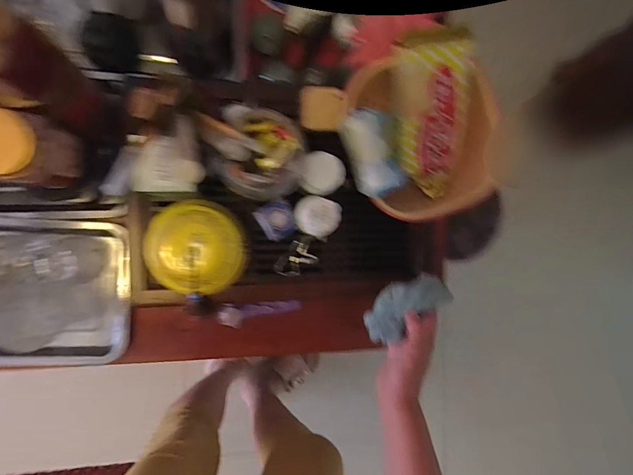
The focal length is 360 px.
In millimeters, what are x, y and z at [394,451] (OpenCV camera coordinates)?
(85, 233, 392)

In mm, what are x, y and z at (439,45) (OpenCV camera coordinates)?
(143, -222, 417)

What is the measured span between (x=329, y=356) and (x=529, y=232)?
29.32 inches

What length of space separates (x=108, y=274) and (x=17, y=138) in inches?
11.26

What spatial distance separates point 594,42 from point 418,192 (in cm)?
100.9

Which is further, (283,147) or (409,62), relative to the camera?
(409,62)

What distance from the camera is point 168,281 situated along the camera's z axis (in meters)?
0.428

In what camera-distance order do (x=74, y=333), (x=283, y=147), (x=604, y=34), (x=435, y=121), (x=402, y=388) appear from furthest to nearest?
(x=604, y=34) > (x=74, y=333) > (x=435, y=121) > (x=402, y=388) > (x=283, y=147)

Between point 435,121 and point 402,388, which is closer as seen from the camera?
point 402,388

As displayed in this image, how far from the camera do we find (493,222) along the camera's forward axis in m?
0.867

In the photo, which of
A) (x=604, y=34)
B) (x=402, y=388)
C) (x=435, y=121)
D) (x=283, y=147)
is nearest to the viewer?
(x=283, y=147)

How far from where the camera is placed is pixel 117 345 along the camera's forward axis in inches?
21.33

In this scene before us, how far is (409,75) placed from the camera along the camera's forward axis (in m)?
0.437

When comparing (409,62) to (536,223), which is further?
(536,223)

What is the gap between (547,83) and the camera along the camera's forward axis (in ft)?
3.831

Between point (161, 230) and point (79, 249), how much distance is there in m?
0.188

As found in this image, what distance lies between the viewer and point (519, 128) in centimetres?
123.2

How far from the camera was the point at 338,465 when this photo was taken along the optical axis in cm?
62.9

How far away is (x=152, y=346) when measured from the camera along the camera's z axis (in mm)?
559

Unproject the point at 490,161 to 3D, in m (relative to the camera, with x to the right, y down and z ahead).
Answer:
(0.638, -0.278, 1.327)

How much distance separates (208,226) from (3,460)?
105.0 cm

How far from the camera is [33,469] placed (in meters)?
0.968

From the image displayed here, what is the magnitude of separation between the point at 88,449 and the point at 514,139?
165.8cm
